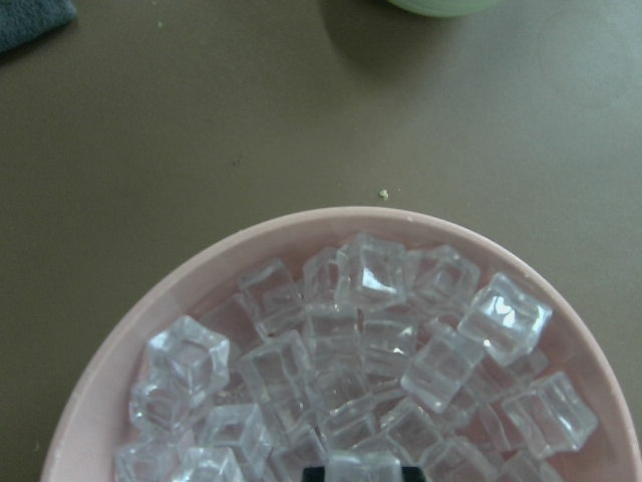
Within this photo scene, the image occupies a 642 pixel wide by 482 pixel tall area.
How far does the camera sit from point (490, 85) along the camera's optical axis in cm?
29.0

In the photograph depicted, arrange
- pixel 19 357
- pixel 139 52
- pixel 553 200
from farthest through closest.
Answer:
pixel 553 200
pixel 139 52
pixel 19 357

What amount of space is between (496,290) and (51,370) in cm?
21.0

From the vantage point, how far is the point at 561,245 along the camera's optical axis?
0.281m

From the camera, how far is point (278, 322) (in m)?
0.187

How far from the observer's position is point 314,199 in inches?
10.28

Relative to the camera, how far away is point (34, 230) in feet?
0.773

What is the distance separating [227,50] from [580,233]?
238mm

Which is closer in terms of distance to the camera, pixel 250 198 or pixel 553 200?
pixel 250 198

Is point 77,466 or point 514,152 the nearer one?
point 77,466

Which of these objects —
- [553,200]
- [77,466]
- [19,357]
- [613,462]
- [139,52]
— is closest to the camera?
[77,466]

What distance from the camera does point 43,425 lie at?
0.224 m

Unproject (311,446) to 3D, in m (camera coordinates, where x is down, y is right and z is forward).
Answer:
(0.088, -0.005, 0.197)

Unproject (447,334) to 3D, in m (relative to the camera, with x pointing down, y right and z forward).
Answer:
(0.037, 0.048, 0.178)

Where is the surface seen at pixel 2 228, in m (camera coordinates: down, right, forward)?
(-0.006, -0.161, 0.233)

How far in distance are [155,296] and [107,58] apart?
16.0cm

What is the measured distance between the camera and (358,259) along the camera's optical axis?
0.582 feet

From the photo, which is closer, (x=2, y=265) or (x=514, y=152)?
(x=2, y=265)

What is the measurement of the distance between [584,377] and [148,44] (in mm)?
267

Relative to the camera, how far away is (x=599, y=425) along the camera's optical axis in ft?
0.570

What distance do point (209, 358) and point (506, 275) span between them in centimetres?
11.6

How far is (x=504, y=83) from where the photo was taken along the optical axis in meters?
0.292

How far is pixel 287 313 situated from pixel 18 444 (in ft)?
0.501
